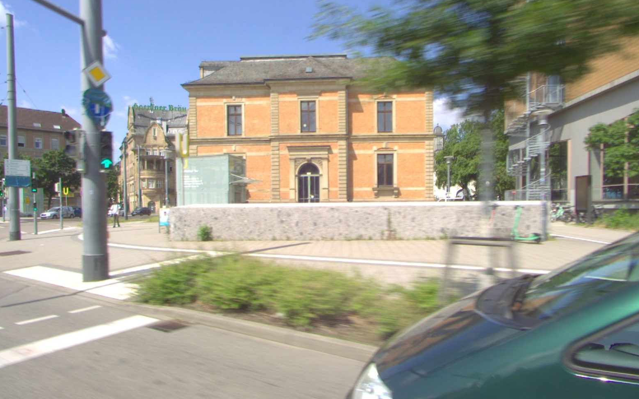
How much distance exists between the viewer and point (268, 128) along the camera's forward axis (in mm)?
33447

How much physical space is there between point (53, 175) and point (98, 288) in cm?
7481

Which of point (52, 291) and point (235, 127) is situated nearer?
point (52, 291)

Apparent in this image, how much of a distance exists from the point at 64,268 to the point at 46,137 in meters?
82.8

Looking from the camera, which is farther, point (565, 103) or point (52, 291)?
point (52, 291)

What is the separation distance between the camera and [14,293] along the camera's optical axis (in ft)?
24.9

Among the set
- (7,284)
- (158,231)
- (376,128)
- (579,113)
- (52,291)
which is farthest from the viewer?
(376,128)

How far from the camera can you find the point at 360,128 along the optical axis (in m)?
32.9

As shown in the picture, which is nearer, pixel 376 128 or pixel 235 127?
pixel 376 128

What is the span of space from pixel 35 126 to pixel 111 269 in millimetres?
83571

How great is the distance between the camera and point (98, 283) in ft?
27.7

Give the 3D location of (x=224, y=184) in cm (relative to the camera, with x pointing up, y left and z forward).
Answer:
(84, 568, 2422)

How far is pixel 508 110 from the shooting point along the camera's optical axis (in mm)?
4887

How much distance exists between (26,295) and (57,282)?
1.25 m

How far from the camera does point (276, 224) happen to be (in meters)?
15.7

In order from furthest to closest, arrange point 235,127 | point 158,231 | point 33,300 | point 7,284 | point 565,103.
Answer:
point 235,127
point 158,231
point 7,284
point 33,300
point 565,103

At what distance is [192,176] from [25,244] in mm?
9578

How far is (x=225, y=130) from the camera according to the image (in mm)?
33665

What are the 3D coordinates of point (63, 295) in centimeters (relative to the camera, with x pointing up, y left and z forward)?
(-170, 469, 738)

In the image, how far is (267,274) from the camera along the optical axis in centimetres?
571

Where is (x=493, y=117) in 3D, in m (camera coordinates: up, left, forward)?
(0.85, -1.86, 4.32)

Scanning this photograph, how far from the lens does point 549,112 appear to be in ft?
43.7

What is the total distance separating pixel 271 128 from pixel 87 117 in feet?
82.0
